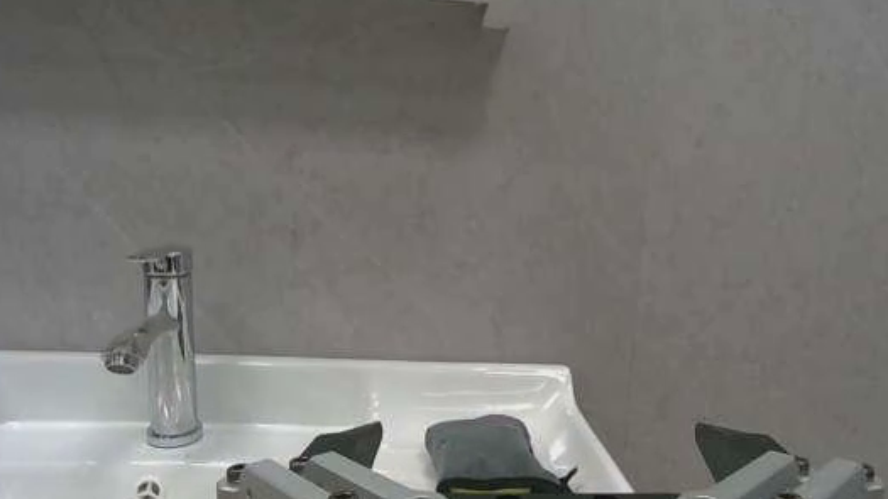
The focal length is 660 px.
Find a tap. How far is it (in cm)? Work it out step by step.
Pixel: (168, 339)
Edges: (143, 252), (155, 446)
Apparent size = √((155 − 143)² + (446 − 252)²) = 194 px
Real size ≈ 19.0 cm
Depth = focal length × real size ÷ apparent size = 660 × 19.0 ÷ 194 = 64.6 cm
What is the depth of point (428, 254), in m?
0.719
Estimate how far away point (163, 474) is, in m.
0.593
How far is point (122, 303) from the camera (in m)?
0.685
